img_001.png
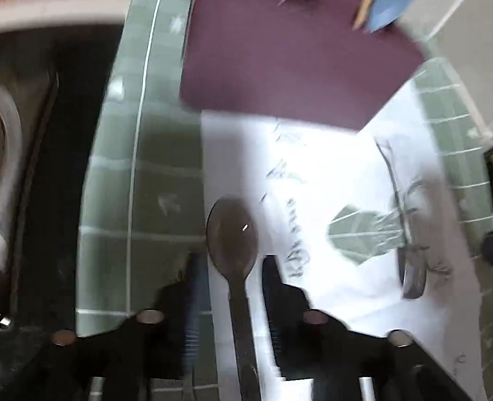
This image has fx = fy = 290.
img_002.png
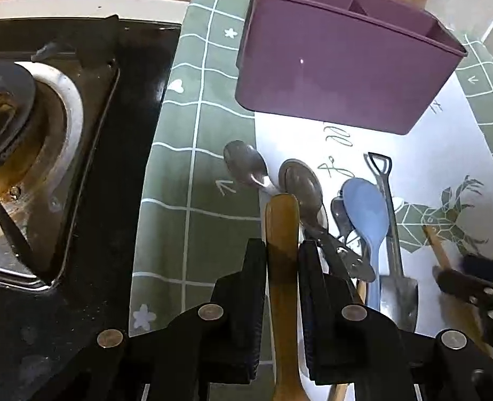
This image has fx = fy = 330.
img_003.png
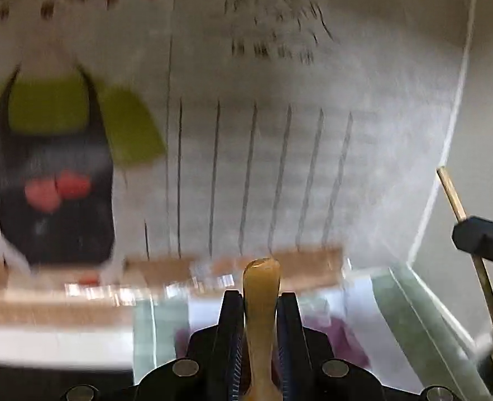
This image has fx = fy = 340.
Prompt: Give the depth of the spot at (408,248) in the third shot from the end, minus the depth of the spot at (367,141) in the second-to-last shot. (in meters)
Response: -0.053 metres

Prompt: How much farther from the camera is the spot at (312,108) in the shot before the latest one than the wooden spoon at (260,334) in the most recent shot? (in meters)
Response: 0.151 metres

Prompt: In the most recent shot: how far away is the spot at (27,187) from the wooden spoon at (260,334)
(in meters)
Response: 0.352 metres

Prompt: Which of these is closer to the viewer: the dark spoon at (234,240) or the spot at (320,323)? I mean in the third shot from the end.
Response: the spot at (320,323)

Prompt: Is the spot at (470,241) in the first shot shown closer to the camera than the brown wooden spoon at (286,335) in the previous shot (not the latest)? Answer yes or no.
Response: no

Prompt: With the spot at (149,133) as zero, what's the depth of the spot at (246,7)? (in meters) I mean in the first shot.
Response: -0.059 metres

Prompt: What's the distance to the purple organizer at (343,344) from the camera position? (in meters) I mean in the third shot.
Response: 0.348 metres

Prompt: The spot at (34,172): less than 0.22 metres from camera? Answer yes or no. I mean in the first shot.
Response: yes

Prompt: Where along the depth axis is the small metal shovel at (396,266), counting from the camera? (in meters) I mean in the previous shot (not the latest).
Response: 0.217 metres

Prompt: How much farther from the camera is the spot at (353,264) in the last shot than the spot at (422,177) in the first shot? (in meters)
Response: 0.243 metres

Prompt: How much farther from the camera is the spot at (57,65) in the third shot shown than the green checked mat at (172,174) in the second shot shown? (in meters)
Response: 0.080 metres

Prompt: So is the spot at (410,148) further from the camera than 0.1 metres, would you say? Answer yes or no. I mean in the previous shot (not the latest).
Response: yes

